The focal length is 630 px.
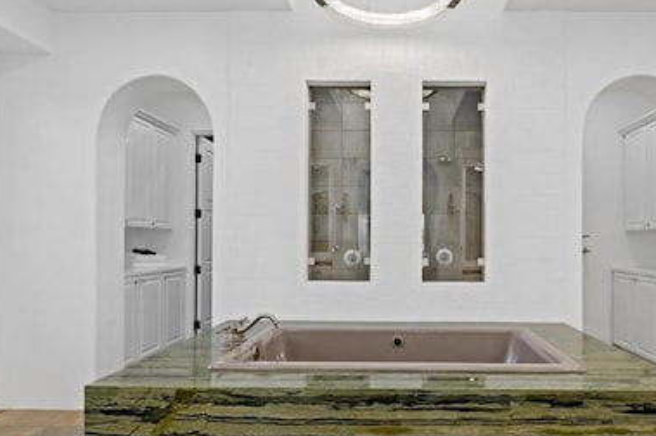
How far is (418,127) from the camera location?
393 cm

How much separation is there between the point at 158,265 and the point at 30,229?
152 cm

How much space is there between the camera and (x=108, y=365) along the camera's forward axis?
4.17 metres

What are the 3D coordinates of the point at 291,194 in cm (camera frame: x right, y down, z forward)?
(-22, -14, 398)

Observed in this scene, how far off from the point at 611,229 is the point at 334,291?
2934 mm

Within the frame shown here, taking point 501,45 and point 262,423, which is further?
point 501,45

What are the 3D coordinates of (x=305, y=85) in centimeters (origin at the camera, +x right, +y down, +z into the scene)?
(-13, -82, 402)

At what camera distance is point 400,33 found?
13.1 feet

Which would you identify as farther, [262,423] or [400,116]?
[400,116]

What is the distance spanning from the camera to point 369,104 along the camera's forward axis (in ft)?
13.1

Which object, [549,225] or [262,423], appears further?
[549,225]

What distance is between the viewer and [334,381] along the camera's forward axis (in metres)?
2.13

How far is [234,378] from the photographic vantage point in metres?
2.24

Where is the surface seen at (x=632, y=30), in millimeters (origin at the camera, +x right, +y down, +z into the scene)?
(1895, -1169, 3802)

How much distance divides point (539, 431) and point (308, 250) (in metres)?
2.28

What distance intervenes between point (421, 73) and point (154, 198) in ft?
8.95

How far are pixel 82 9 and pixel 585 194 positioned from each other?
4212mm

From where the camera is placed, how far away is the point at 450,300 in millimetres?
3874

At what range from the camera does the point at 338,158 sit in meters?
4.04

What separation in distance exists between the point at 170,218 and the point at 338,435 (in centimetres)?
423

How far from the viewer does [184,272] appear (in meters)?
5.89
